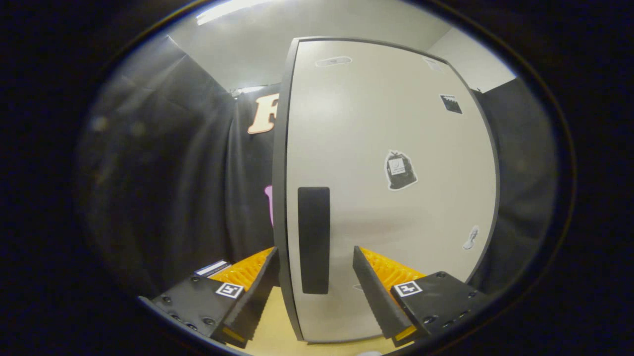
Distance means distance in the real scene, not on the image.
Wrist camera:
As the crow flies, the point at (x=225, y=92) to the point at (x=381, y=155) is 1042 millimeters.
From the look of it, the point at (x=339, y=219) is 172 millimeters from the camera.
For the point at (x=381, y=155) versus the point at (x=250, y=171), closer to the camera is the point at (x=381, y=155).
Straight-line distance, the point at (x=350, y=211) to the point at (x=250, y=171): 716 millimeters.
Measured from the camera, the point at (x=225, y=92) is 701 millimeters away.
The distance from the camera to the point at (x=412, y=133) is 166 millimeters.
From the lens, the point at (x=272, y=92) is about 791 millimeters away.
